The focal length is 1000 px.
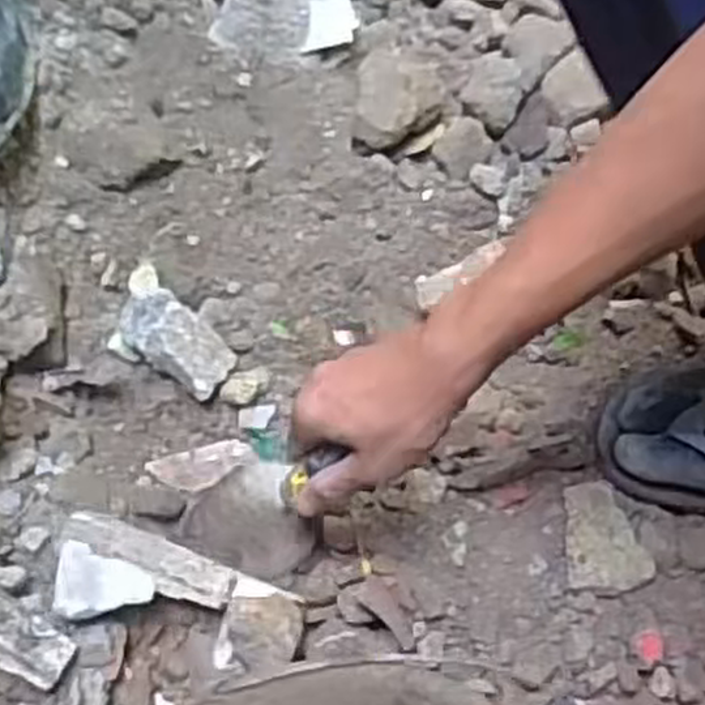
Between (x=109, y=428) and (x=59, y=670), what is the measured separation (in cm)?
19.1

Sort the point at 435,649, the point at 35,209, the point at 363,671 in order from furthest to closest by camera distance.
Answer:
1. the point at 35,209
2. the point at 435,649
3. the point at 363,671

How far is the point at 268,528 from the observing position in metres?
0.65

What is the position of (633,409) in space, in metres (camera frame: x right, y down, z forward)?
(0.186, 0.039, 0.655)

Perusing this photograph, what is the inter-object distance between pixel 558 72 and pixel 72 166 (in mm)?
369

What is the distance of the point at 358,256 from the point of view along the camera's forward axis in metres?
0.78

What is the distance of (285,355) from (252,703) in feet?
0.92

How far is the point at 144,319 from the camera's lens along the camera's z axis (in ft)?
2.35

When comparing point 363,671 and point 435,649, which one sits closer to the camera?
point 363,671

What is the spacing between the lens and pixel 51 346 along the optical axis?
707 millimetres

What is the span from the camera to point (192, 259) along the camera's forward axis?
0.77 metres

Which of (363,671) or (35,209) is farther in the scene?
(35,209)

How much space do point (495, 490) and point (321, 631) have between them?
0.15m

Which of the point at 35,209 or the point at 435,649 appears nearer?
the point at 435,649

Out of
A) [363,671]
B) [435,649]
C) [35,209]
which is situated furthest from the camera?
[35,209]

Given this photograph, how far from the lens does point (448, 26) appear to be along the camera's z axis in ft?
2.77

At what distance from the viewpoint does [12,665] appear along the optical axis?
1.868 ft

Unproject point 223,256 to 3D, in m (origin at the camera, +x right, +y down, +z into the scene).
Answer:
(-0.097, -0.070, 0.778)

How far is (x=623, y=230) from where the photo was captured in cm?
42.8

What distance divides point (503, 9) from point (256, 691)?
57.1 centimetres

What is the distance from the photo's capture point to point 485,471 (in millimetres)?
668

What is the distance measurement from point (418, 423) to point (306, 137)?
15.74 inches

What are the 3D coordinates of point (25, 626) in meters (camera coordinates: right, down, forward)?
(-0.192, 0.162, 0.578)
